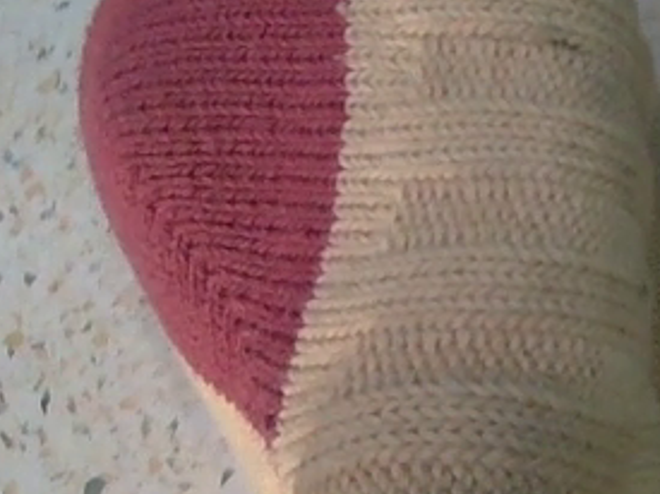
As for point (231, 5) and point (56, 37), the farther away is point (56, 37).
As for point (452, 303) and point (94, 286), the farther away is point (94, 286).
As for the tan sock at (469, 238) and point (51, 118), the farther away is point (51, 118).
